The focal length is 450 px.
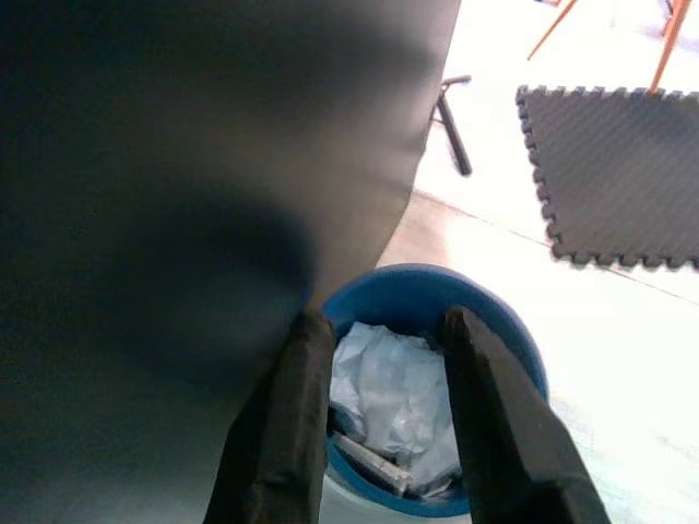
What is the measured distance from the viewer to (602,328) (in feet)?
2.56

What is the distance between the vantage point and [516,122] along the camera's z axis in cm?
105.9

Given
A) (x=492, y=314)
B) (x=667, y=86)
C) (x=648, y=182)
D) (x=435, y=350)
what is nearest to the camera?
(x=492, y=314)

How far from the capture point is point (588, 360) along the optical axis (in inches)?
29.36

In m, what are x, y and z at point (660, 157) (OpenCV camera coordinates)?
(0.703, -0.237, 1.020)

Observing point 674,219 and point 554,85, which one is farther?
point 554,85

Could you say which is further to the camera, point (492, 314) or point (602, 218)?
point (602, 218)

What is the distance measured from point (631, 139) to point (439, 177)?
495 mm

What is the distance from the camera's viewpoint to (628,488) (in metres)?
0.64

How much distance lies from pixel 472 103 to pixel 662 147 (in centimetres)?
45.2

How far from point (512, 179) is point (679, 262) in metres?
0.36

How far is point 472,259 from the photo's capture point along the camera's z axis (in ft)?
2.77

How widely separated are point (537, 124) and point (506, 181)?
0.659 feet

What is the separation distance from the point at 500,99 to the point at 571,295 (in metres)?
0.54

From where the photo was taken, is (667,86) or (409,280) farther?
(667,86)

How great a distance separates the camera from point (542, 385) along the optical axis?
0.49 metres

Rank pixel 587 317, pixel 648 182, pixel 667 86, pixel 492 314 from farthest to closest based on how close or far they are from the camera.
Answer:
pixel 667 86, pixel 648 182, pixel 587 317, pixel 492 314

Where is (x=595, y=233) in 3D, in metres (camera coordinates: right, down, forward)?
(0.483, -0.056, 0.890)

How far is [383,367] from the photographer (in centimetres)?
59.9

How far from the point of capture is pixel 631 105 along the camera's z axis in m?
1.11

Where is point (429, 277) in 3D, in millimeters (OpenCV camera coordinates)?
(94, 21, 554)

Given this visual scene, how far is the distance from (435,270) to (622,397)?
0.43 metres

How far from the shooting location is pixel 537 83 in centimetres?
114.9
